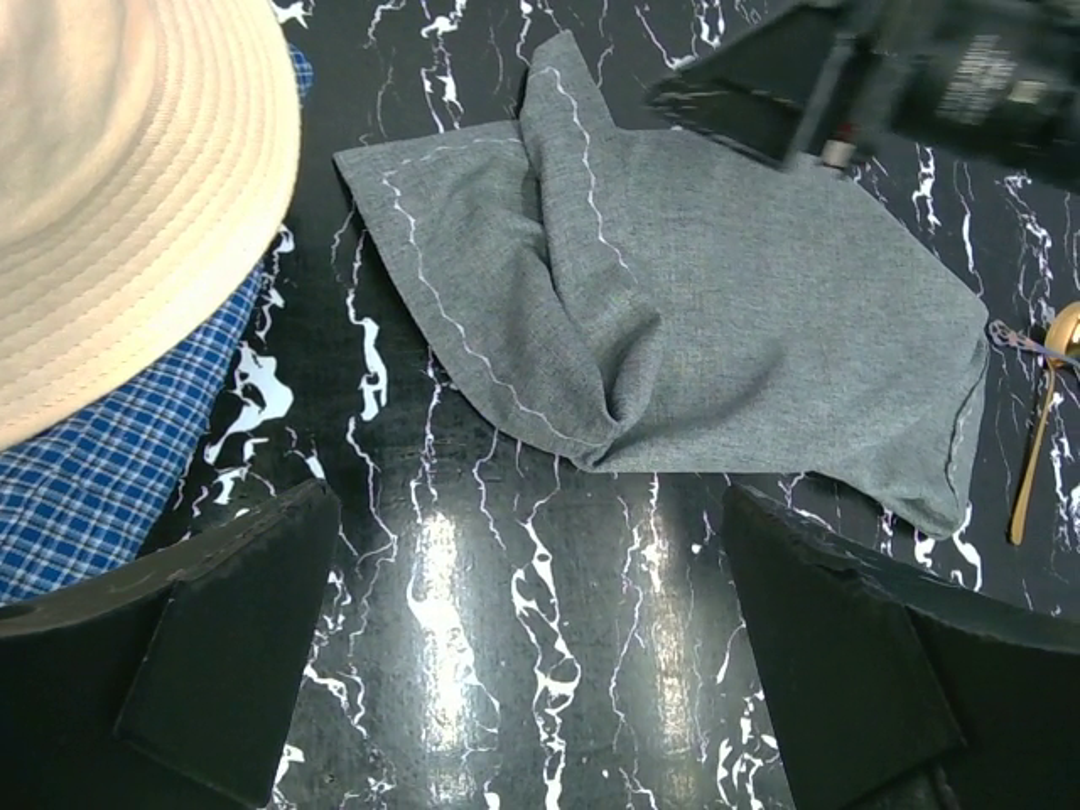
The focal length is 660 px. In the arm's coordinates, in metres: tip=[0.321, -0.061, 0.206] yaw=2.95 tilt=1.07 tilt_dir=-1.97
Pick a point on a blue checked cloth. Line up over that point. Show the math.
Blue checked cloth: at (85, 488)
Where the gripper would land: (394, 509)
Gap right in the picture ~ -0.107 m
Gap up in the picture ~ 0.002 m
Picture right, in the arm's axes = (cos(yaw), sin(yaw)) = (cos(2.95), sin(2.95)) = (-0.982, 0.190)
Picture up, in the arm's axes = (-sin(yaw), cos(yaw)) = (-0.190, -0.982)
Move = gap right * picture right + gap up * picture up = -0.107 * (-0.982, 0.190) + 0.002 * (-0.190, -0.982) = (0.105, -0.022) m
Goal = tip + move = (0.321, -0.061) + (0.105, -0.022) = (0.426, -0.083) m
Length of the move = sqrt(0.105**2 + (-0.022)**2) = 0.107 m
Already lined up (within 0.02 m)? 0.107 >= 0.02, so no
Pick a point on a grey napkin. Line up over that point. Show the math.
Grey napkin: at (650, 302)
Where the gripper would land: (394, 509)
Gap right in the picture ~ 0.136 m
Gap up in the picture ~ 0.120 m
Picture right, in the arm's axes = (cos(yaw), sin(yaw)) = (cos(2.95), sin(2.95)) = (-0.982, 0.190)
Picture up, in the arm's axes = (-sin(yaw), cos(yaw)) = (-0.190, -0.982)
Move = gap right * picture right + gap up * picture up = 0.136 * (-0.982, 0.190) + 0.120 * (-0.190, -0.982) = (-0.156, -0.092) m
Goal = tip + move = (0.321, -0.061) + (-0.156, -0.092) = (0.165, -0.153) m
Length of the move = sqrt((-0.156)**2 + (-0.092)**2) = 0.181 m
Already lined up (within 0.02 m)? 0.181 >= 0.02, so no
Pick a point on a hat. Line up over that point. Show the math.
Hat: at (152, 125)
Where the gripper would land: (394, 509)
Gap right in the picture ~ -0.095 m
Gap up in the picture ~ 0.100 m
Picture right, in the arm's axes = (cos(yaw), sin(yaw)) = (cos(2.95), sin(2.95)) = (-0.982, 0.190)
Picture up, in the arm's axes = (-sin(yaw), cos(yaw)) = (-0.190, -0.982)
Move = gap right * picture right + gap up * picture up = -0.095 * (-0.982, 0.190) + 0.100 * (-0.190, -0.982) = (0.074, -0.116) m
Goal = tip + move = (0.321, -0.061) + (0.074, -0.116) = (0.395, -0.177) m
Length of the move = sqrt(0.074**2 + (-0.116)**2) = 0.138 m
Already lined up (within 0.02 m)? 0.138 >= 0.02, so no
